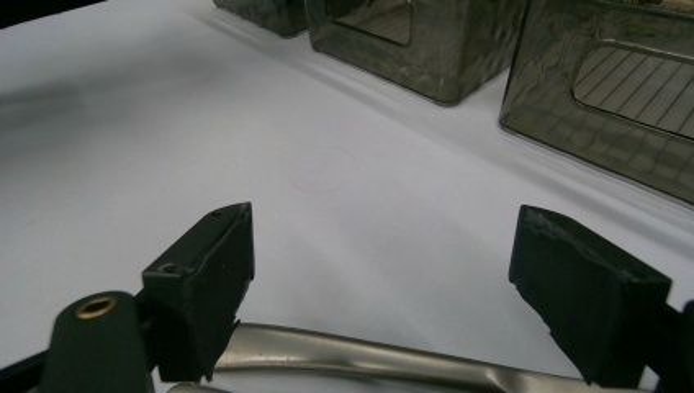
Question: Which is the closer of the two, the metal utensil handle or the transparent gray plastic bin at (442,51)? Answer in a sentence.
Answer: From the camera's viewpoint, the closer of the metal utensil handle and the transparent gray plastic bin at (442,51) is the metal utensil handle.

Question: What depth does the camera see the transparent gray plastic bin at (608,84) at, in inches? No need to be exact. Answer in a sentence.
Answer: By my estimate, the transparent gray plastic bin at (608,84) is 9 in from the camera.

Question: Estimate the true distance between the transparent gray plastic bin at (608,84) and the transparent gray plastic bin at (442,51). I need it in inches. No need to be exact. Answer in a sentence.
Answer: A straight line from the transparent gray plastic bin at (608,84) to the transparent gray plastic bin at (442,51) would be 5 in long.

